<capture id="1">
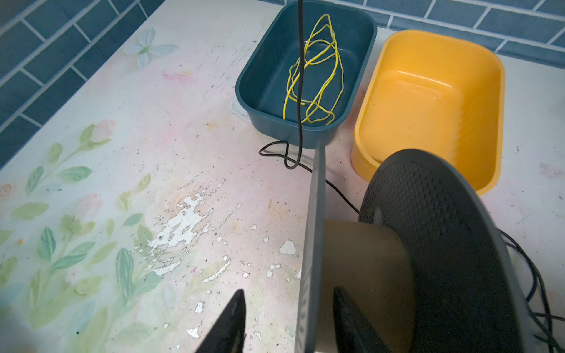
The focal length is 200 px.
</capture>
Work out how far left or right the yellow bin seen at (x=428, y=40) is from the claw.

8.7 in right.

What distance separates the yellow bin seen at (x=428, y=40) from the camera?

About 12.1 in.

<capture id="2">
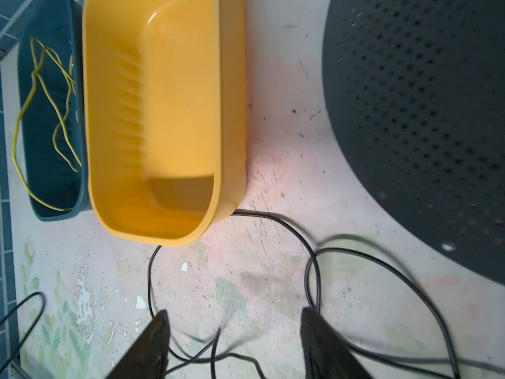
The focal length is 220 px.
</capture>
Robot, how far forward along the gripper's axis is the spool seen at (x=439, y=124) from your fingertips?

About 1.2 in.

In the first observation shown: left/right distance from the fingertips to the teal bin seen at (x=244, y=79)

2.3 in left.

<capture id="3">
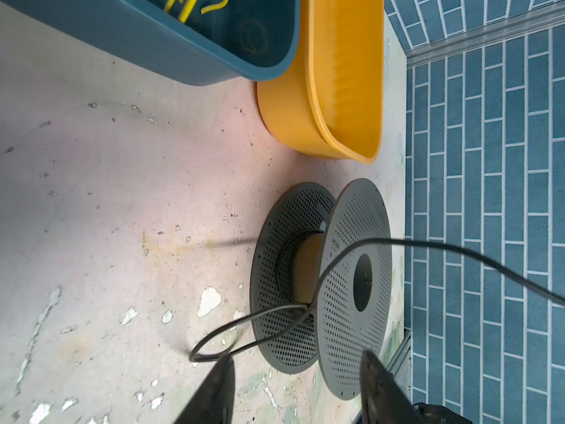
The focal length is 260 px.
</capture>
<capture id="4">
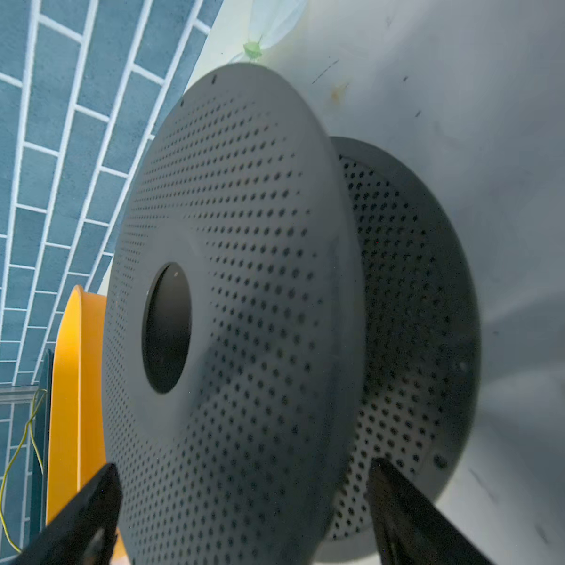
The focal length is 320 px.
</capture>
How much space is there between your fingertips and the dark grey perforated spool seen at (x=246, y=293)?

About 2.0 in.

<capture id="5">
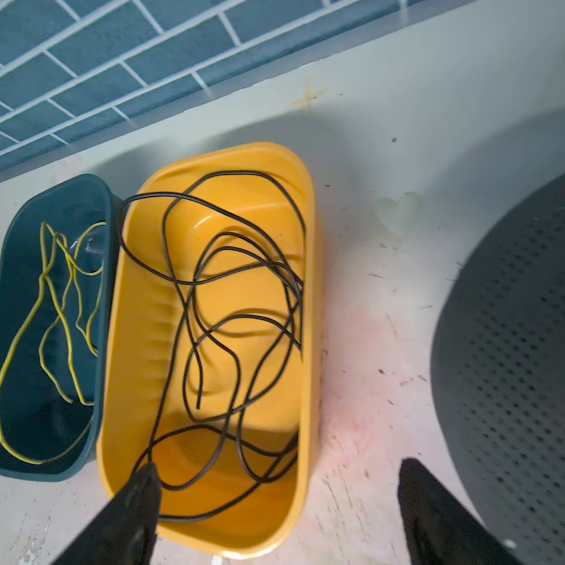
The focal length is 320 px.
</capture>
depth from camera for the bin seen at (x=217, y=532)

About 7.7 in.

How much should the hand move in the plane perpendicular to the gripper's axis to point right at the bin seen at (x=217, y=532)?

1.4 in left, then 4.8 in down.

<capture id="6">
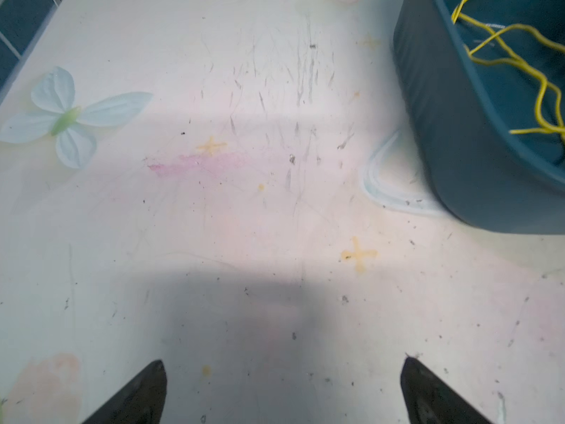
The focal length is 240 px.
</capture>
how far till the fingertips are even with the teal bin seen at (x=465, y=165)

About 3.1 in.

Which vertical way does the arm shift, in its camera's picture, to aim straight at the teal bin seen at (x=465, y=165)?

Up.

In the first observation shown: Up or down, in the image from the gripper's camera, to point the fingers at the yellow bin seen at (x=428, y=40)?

Up.

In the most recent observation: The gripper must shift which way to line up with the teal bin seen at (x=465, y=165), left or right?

Right.

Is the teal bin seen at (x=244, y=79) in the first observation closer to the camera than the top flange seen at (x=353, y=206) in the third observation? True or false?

False.

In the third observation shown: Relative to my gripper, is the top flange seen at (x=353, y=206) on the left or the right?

Right.

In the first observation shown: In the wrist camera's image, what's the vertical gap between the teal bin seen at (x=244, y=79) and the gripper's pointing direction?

3.3 in up.

